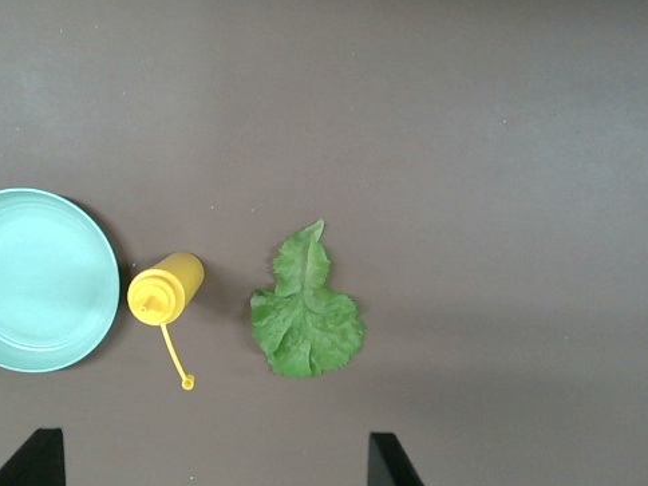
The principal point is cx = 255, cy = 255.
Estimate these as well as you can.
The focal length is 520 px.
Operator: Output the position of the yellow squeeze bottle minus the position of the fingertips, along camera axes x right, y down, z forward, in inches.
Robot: [-2.5, -1.2, 9.8]
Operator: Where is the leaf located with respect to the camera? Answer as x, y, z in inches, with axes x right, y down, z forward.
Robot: [2.2, 3.0, 22.0]
